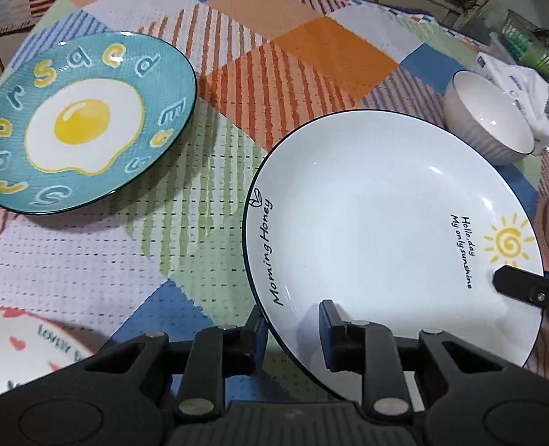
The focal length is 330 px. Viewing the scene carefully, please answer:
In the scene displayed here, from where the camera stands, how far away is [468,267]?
0.19 meters

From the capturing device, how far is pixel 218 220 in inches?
9.15

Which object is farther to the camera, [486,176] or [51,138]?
[51,138]

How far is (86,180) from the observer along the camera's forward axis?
0.710 feet

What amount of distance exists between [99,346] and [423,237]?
0.714 feet

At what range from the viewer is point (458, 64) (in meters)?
0.42

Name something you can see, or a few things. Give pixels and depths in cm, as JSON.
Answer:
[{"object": "white plate", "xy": [376, 234], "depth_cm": 19.5}]

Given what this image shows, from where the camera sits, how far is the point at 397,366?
7.2 cm

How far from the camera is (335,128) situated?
0.648ft

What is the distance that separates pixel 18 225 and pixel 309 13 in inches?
16.67

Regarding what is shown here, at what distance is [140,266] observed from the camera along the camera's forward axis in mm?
207

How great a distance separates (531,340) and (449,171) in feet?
0.43

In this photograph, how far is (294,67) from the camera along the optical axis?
0.33 m

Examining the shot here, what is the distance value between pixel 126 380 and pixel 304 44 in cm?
38.2

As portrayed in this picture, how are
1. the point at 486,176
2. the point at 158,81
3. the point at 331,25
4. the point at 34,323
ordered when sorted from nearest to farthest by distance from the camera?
the point at 34,323, the point at 486,176, the point at 158,81, the point at 331,25

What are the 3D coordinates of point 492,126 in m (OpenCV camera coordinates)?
(0.259, -0.118, 0.323)

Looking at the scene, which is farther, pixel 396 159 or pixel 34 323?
pixel 396 159

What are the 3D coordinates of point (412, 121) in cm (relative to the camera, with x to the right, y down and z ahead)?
(9.4, -7.1, 20.8)
